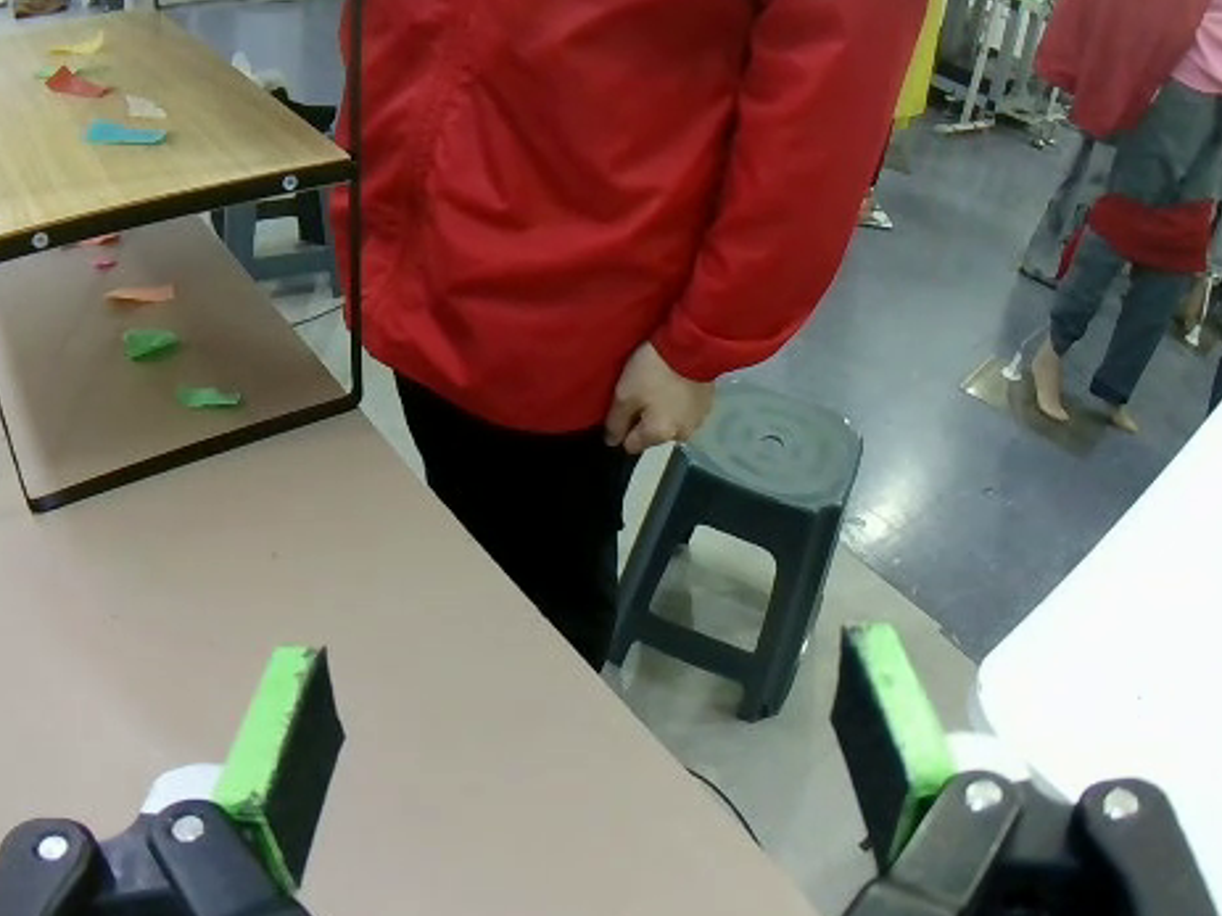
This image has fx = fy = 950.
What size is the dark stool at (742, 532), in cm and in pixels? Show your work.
Actual span ≈ 42.1 cm
Edges: (695, 662), (791, 399)
Apparent span = √((791 − 695)² + (662 − 399)²) = 280 px
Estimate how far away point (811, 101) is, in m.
0.578
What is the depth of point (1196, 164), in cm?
180.3
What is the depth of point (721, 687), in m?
1.429
